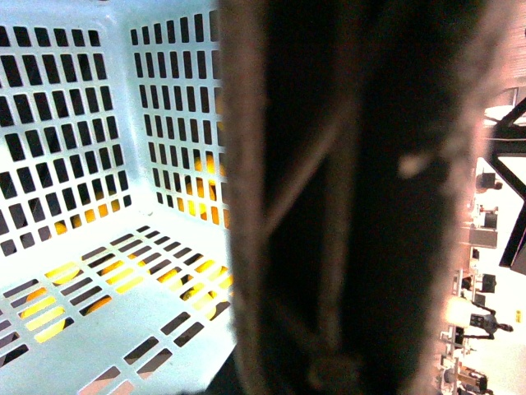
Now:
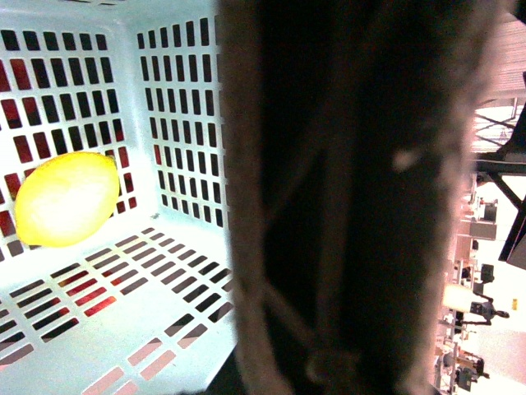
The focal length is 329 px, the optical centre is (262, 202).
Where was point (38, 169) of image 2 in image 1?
moved
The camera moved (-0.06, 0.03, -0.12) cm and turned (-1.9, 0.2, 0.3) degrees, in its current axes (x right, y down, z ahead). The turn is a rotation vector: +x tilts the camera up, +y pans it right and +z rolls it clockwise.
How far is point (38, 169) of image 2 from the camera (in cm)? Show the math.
In image 1: it moved, so can't triangulate
Depth ≈ 25.4 cm
